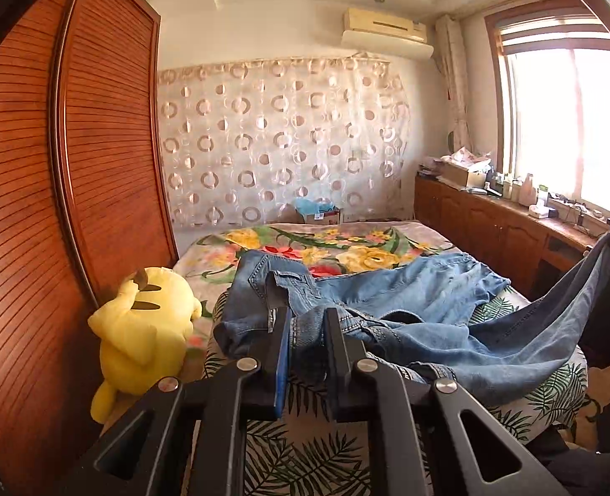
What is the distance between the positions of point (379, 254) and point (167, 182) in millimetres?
1680

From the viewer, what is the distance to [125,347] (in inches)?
15.12

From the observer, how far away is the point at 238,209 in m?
1.988

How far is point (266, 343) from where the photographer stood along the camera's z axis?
0.089 metres

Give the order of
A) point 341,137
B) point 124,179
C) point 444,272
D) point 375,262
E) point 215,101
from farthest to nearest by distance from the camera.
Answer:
point 341,137 > point 215,101 > point 375,262 > point 124,179 > point 444,272

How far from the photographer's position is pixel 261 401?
2.51 inches

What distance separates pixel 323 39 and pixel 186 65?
3.584 feet

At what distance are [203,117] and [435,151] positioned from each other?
197.7 cm

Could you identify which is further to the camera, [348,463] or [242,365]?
[348,463]

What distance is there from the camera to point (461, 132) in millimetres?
1670

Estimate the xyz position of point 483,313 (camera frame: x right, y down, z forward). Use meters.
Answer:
(0.322, 0.116, 0.376)

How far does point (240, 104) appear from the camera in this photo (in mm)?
1689

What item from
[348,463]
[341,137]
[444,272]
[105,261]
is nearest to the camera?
[348,463]

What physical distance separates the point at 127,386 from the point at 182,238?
179.5 centimetres

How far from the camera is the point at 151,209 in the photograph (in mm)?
955

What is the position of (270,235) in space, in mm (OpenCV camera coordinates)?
(-179, -65, 1347)

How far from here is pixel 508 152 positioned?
138.0cm

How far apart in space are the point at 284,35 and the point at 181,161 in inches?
50.48

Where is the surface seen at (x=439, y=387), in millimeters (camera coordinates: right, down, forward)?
(40, 42, 62)

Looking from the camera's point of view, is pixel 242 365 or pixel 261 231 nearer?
pixel 242 365

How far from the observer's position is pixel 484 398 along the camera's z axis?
12.4 centimetres

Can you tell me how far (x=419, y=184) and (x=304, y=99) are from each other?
1185 millimetres

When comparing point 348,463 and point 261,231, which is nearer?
point 348,463
